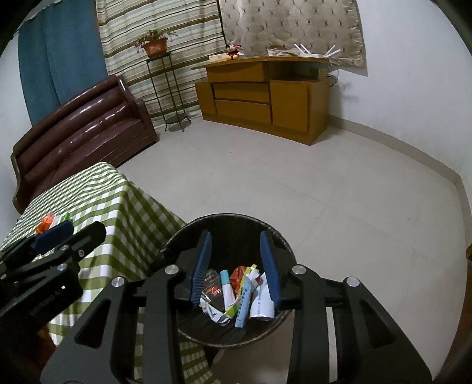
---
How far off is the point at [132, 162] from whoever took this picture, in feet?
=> 5.2
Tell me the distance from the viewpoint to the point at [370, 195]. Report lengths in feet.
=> 2.8
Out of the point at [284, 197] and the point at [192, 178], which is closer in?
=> point at [284, 197]
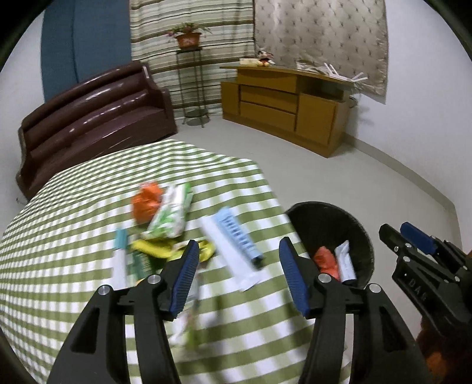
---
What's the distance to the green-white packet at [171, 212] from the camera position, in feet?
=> 0.6
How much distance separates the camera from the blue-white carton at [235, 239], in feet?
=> 0.6
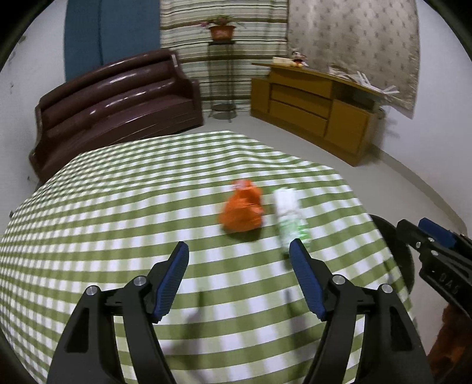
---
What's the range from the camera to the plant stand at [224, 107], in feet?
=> 6.2
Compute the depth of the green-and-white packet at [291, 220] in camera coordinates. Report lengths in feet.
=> 0.6
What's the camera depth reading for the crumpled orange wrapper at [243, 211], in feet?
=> 0.5
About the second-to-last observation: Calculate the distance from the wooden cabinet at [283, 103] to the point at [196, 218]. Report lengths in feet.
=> 4.9
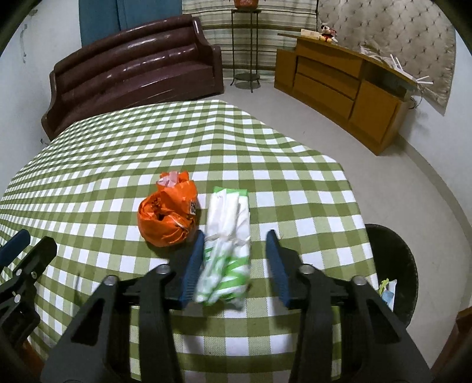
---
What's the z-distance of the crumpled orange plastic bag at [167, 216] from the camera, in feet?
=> 0.4
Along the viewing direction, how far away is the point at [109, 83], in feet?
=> 4.0
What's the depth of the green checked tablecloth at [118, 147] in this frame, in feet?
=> 0.8
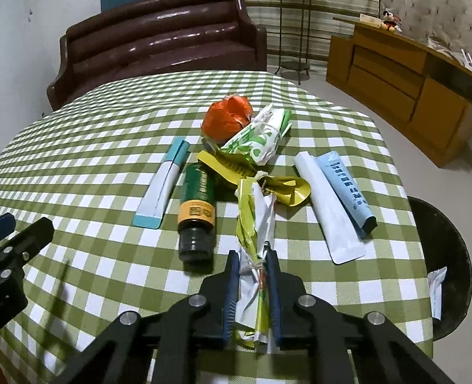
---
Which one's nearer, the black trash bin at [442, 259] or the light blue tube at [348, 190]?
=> light blue tube
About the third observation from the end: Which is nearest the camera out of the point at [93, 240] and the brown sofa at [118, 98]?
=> point at [93, 240]
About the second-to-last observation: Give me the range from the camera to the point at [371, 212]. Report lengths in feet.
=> 2.6
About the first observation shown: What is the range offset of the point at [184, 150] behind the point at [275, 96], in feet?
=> 1.1
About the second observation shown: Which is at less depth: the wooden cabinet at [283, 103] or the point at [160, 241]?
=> point at [160, 241]
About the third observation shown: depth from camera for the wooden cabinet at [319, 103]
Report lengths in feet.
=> 4.1
